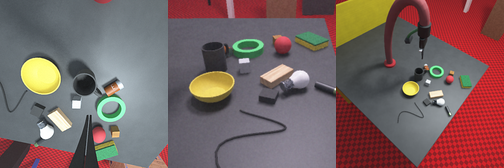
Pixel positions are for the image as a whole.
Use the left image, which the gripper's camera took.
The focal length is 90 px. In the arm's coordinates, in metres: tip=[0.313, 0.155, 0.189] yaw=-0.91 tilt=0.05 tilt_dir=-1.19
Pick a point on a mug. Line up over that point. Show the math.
Mug: pixel (85, 83)
Where the gripper would land: (89, 81)
Error right in the picture: about -0.014 m
Error up in the picture: about -0.008 m
Picture right, in the arm's axes = (cos(yaw), sin(yaw)) = (cos(-0.91), sin(-0.91)) = (0.614, -0.790)
Picture up, in the arm's axes = (-sin(yaw), cos(yaw)) = (0.790, 0.614)
Move = error right * picture right + error up * picture up = -0.014 * (0.614, -0.790) + (-0.008) * (0.790, 0.614) = (-0.015, 0.006) m
New position = tip + move = (0.313, 0.155) + (-0.015, 0.006) = (0.298, 0.161) m
Length of the move = sqrt((-0.015)^2 + 0.006^2) = 0.016 m
Lined up before the move (within 0.02 m)? 0.016 < 0.02, so yes
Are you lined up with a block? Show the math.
Block: pixel (76, 102)
Where the gripper would land: (89, 81)
Error right in the picture: about -0.046 m
Error up in the picture: about -0.062 m
Picture right, in the arm's axes = (cos(yaw), sin(yaw)) = (cos(-0.91), sin(-0.91)) = (0.614, -0.790)
Picture up, in the arm's axes = (-sin(yaw), cos(yaw)) = (0.790, 0.614)
Move = error right * picture right + error up * picture up = -0.046 * (0.614, -0.790) + (-0.062) * (0.790, 0.614) = (-0.077, -0.002) m
New position = tip + move = (0.313, 0.155) + (-0.077, -0.002) = (0.236, 0.153) m
Length of the move = sqrt((-0.077)^2 + (-0.002)^2) = 0.077 m
Lined up (within 0.02 m)? 0.077 >= 0.02, so no
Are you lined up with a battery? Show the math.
Battery: pixel (113, 88)
Where the gripper would land: (89, 81)
Error right in the picture: about 0.079 m
Error up in the picture: about -0.017 m
Picture right, in the arm's axes = (cos(yaw), sin(yaw)) = (cos(-0.91), sin(-0.91)) = (0.614, -0.790)
Picture up, in the arm's axes = (-sin(yaw), cos(yaw)) = (0.790, 0.614)
Move = error right * picture right + error up * picture up = 0.079 * (0.614, -0.790) + (-0.017) * (0.790, 0.614) = (0.035, -0.073) m
New position = tip + move = (0.313, 0.155) + (0.035, -0.073) = (0.348, 0.082) m
Length of the move = sqrt(0.035^2 + (-0.073)^2) = 0.081 m
Lined up (within 0.02 m)? 0.081 >= 0.02, so no
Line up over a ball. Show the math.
Ball: pixel (98, 134)
Where the gripper would land: (89, 81)
Error right in the picture: about 0.027 m
Error up in the picture: about -0.195 m
Picture right, in the arm's axes = (cos(yaw), sin(yaw)) = (cos(-0.91), sin(-0.91)) = (0.614, -0.790)
Picture up, in the arm's axes = (-sin(yaw), cos(yaw)) = (0.790, 0.614)
Move = error right * picture right + error up * picture up = 0.027 * (0.614, -0.790) + (-0.195) * (0.790, 0.614) = (-0.137, -0.141) m
New position = tip + move = (0.313, 0.155) + (-0.137, -0.141) = (0.176, 0.014) m
Length of the move = sqrt((-0.137)^2 + (-0.141)^2) = 0.197 m
Lined up before the move (within 0.02 m)? 0.197 >= 0.02, so no
